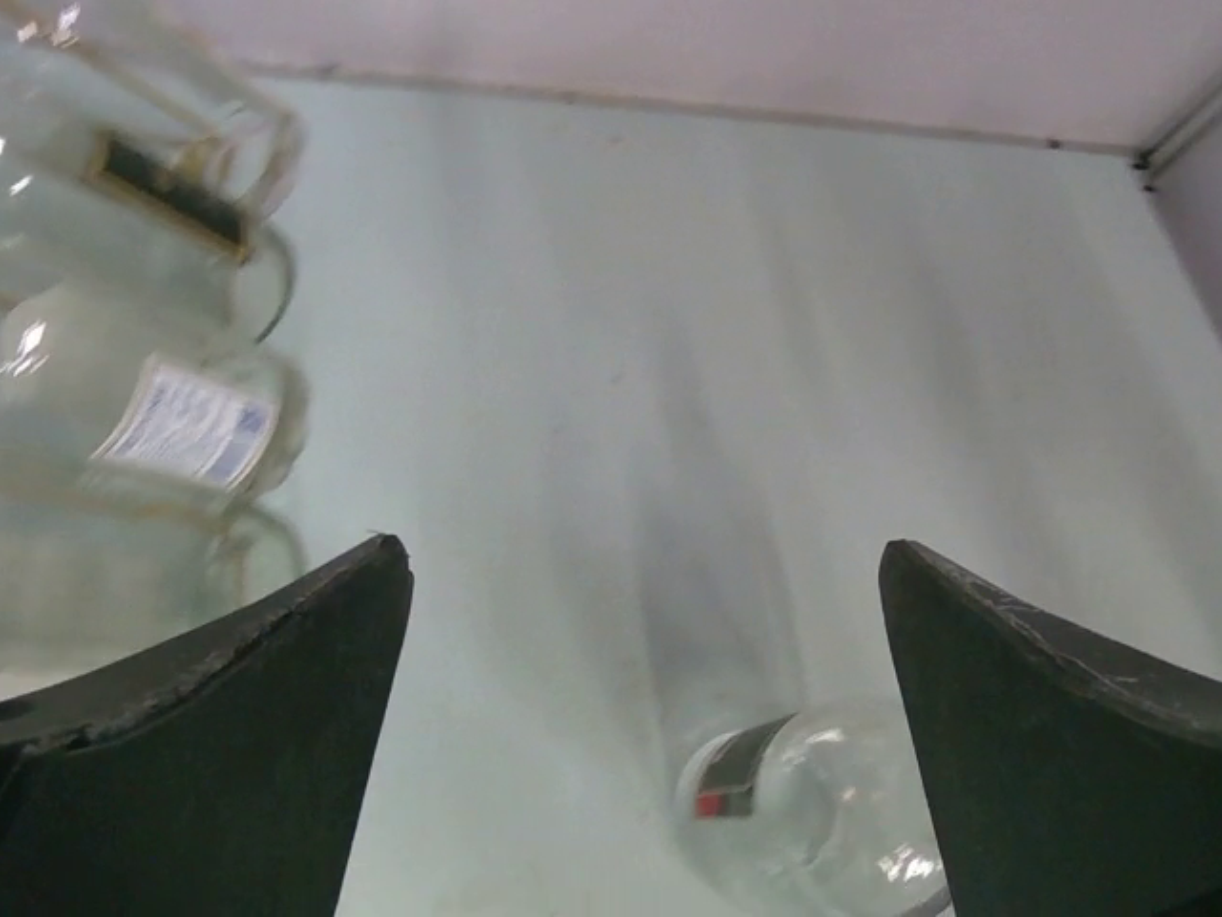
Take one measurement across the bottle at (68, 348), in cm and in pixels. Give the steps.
Real span ~ 7.1 cm
Edges: (48, 452), (82, 280)
Span in the image = sqrt((82 - 48)**2 + (452 - 280)**2) = 175 px
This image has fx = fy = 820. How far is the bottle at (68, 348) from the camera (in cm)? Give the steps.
Distance = focal length * real span / span in the image = 820 * 7.1 / 175 = 33.3 cm
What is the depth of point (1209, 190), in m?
0.822
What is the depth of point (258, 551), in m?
0.428
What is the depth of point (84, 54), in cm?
39.2
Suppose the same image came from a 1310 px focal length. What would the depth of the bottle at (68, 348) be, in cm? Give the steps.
Distance = focal length * real span / span in the image = 1310 * 7.1 / 175 = 53.1 cm
